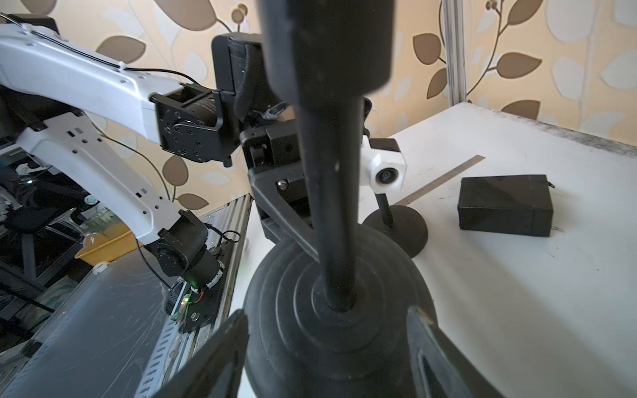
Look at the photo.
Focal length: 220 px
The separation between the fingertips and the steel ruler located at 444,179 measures 17 in.
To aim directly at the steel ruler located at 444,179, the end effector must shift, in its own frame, down.
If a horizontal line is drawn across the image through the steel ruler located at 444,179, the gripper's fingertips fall below it.
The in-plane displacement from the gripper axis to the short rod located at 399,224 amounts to 5 in to the right and 5 in down.
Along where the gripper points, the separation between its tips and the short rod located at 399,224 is 10 in.
